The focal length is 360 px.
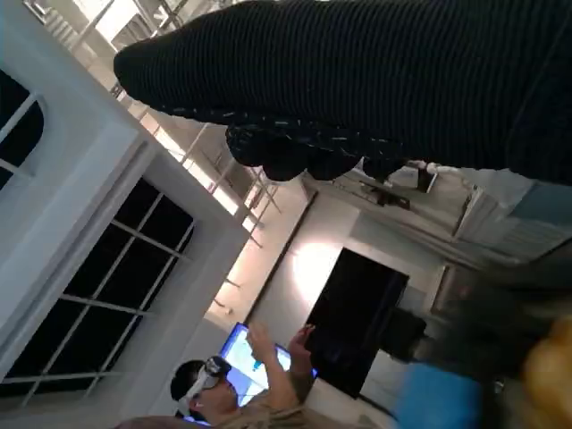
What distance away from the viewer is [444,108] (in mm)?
59

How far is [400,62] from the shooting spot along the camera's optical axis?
0.06 m

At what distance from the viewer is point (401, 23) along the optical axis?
0.196ft

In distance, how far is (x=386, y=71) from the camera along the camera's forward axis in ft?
0.20

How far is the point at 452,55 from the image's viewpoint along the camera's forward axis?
57mm

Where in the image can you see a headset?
(215, 365)

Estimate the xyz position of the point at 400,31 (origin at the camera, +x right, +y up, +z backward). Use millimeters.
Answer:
(19, 30, -60)

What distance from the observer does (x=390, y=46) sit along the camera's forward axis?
0.198 feet

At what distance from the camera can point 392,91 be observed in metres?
0.06

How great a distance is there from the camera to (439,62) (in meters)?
0.06
